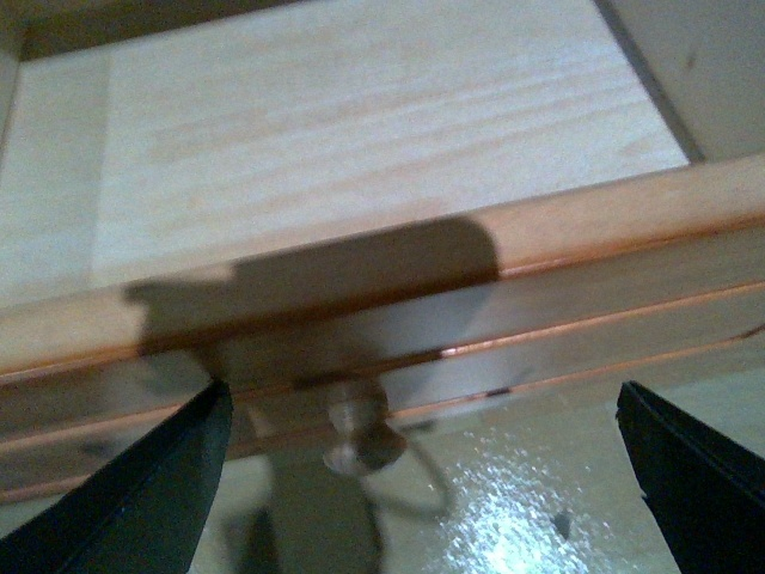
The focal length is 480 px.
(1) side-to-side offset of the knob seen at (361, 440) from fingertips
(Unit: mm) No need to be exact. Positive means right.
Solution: -13
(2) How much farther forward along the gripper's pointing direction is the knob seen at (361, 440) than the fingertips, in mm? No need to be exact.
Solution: 10
